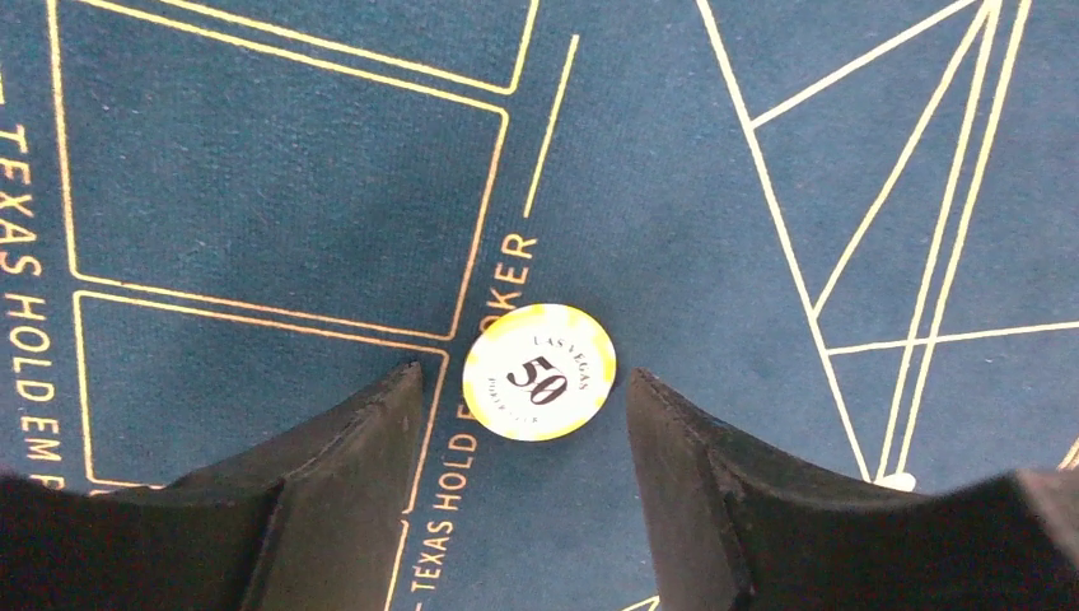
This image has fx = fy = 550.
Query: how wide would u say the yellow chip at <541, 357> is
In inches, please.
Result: I'd estimate 1.6 in.
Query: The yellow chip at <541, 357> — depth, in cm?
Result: The camera is 14.5 cm from the yellow chip at <541, 357>.
